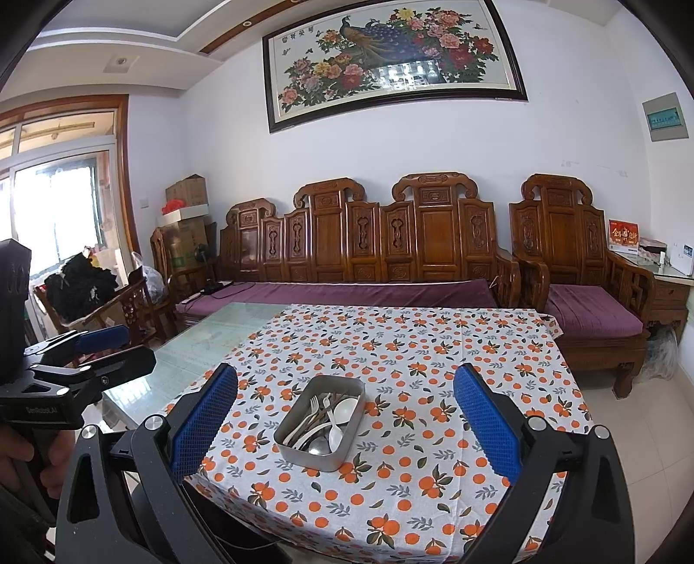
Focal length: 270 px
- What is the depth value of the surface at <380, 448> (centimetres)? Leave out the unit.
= 41.9
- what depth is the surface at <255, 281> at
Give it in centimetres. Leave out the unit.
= 203.3
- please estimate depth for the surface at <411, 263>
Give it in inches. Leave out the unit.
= 61.4
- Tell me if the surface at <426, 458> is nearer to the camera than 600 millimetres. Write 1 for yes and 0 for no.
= 1
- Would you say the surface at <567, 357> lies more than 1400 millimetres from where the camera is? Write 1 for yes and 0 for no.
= 0
